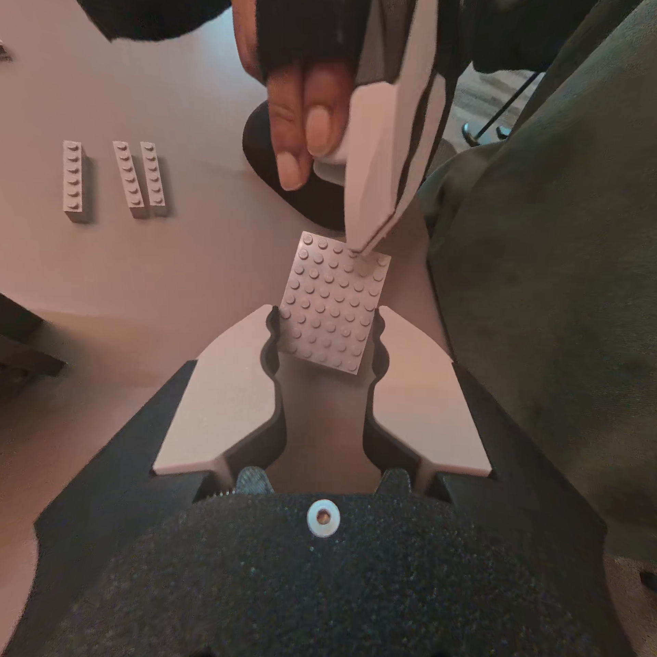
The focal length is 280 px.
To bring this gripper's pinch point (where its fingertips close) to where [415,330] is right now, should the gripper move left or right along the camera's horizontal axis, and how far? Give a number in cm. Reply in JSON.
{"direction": "right", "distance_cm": 3.6}

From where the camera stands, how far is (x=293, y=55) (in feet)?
0.328

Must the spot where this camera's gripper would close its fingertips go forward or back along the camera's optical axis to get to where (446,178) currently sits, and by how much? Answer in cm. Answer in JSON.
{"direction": "forward", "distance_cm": 14.6}

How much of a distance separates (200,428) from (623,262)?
0.222 m

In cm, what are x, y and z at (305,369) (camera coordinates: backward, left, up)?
(-18.5, 1.6, -2.7)

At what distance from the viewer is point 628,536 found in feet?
0.569

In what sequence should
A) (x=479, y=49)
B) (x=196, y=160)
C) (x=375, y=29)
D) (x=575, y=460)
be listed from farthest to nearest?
(x=479, y=49) > (x=196, y=160) > (x=575, y=460) > (x=375, y=29)

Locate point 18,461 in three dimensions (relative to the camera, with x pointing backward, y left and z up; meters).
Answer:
(-0.122, 0.137, -0.059)

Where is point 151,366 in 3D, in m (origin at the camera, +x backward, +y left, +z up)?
(-0.152, 0.098, -0.021)

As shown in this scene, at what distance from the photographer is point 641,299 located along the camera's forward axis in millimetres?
147

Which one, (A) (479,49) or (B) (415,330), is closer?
(B) (415,330)

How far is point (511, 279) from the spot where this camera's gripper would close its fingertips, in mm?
143

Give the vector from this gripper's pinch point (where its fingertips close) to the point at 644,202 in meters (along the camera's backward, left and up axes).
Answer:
(-0.004, -0.171, 0.058)

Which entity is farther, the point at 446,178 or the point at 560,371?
the point at 446,178

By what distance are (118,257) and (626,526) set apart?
1.145ft

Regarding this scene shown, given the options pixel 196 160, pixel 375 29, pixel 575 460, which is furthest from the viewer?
pixel 196 160

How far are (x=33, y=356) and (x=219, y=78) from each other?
25.5cm

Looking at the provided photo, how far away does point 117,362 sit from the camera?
147 mm

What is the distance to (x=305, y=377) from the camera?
183 millimetres

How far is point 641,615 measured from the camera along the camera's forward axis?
1146 mm

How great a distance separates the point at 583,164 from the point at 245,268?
220 mm

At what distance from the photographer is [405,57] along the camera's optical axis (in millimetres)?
88

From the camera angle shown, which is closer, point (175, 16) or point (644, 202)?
point (175, 16)

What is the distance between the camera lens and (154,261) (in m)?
0.169

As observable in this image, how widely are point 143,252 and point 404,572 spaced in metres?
0.197

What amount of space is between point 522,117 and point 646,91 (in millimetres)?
105

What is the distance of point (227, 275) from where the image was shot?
0.184 meters
